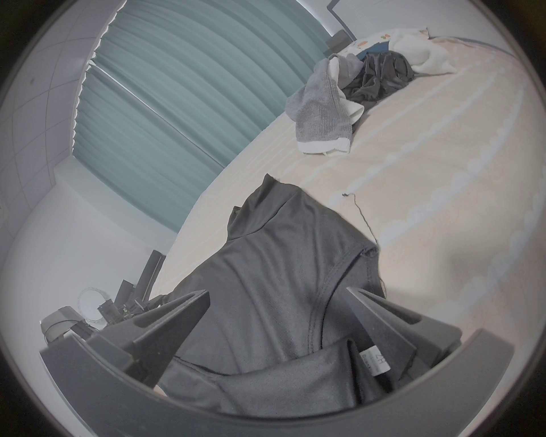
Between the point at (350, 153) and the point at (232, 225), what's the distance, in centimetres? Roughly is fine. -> Close to 26 cm.
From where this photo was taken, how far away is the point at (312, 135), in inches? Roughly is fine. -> 10 in or so.
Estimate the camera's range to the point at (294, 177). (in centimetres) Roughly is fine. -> That's 28 cm.
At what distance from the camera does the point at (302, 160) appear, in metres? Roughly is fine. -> Depth: 0.29 m.
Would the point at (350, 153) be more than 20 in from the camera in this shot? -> No.
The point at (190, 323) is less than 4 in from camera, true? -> Yes.
